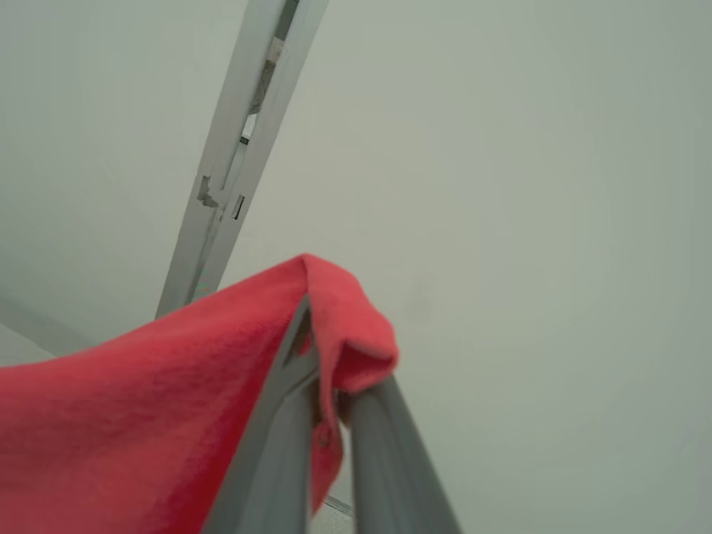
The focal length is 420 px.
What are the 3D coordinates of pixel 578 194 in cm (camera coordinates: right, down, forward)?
(25.9, -8.5, 51.4)

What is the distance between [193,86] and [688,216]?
613mm

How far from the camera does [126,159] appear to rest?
0.551m

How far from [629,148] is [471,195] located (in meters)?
0.175

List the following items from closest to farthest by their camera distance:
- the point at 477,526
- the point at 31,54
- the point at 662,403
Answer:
the point at 31,54 < the point at 662,403 < the point at 477,526

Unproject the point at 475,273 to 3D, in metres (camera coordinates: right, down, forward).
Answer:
(0.153, 0.008, 0.558)

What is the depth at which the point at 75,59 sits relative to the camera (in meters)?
0.510

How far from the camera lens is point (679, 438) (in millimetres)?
611

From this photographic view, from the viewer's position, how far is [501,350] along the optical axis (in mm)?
592

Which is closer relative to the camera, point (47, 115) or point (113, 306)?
point (47, 115)

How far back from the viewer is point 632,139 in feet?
1.603

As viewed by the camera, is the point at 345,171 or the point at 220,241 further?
the point at 220,241

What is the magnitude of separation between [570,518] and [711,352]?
1.083ft

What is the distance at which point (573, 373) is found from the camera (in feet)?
1.944

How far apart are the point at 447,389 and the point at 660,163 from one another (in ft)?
1.253

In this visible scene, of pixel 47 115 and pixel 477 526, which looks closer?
pixel 47 115

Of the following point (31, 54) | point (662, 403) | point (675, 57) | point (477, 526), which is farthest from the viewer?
point (477, 526)

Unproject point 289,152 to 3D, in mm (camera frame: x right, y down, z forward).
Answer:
(-85, -147, 530)

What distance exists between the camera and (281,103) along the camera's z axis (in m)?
0.510

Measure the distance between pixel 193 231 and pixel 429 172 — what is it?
33.2 centimetres

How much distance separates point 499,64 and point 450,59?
0.053 meters

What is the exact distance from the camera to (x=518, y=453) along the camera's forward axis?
64.8cm

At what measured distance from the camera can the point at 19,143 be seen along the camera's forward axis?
1.827 feet
